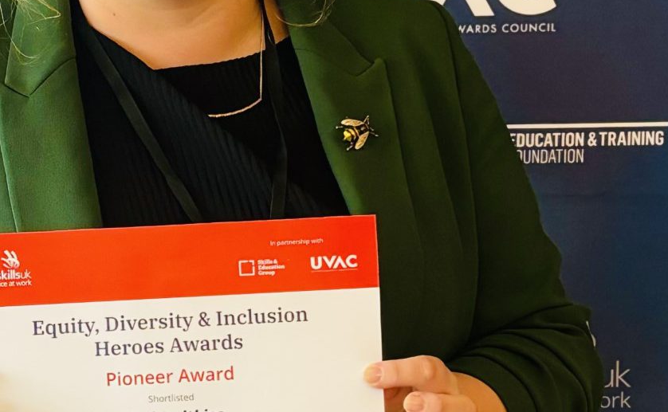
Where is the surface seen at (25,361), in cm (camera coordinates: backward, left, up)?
(-106, 31, -16)

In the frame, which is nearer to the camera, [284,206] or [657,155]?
[284,206]

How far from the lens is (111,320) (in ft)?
3.50

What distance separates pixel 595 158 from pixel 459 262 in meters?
0.81

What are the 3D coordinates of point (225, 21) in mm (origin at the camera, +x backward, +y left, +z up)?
(-1258, 129, 221)

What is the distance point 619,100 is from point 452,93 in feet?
2.48

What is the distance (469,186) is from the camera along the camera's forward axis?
1.35 metres

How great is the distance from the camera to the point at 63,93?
116 centimetres

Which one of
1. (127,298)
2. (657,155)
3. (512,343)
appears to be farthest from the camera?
(657,155)

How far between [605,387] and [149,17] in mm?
1290

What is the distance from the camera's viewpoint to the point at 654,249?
6.84 ft

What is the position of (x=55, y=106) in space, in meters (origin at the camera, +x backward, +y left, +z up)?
(-1.15, 0.31, 0.11)

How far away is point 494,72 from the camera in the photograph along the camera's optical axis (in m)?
2.00

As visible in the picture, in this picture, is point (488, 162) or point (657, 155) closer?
point (488, 162)

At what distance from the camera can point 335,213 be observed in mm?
1233

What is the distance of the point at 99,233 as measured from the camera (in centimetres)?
104

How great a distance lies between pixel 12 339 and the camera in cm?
105

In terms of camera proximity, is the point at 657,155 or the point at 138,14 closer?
the point at 138,14

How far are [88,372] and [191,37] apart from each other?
412 millimetres

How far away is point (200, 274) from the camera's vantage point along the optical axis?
1071mm

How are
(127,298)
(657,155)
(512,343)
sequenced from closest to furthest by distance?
1. (127,298)
2. (512,343)
3. (657,155)

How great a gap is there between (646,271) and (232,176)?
116 centimetres

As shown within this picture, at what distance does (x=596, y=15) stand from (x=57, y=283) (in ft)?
4.18
